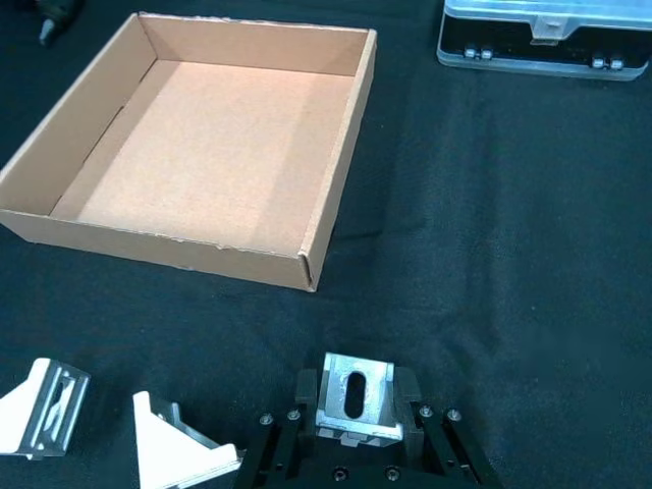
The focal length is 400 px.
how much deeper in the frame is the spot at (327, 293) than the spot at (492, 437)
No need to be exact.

4 centimeters

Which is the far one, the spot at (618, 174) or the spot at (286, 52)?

The spot at (286, 52)

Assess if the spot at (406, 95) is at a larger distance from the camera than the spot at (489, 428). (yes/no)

Yes

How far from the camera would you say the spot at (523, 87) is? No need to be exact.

31 centimeters

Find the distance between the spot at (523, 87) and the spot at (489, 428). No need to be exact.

26 centimeters

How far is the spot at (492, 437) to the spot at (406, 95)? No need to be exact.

25 centimeters

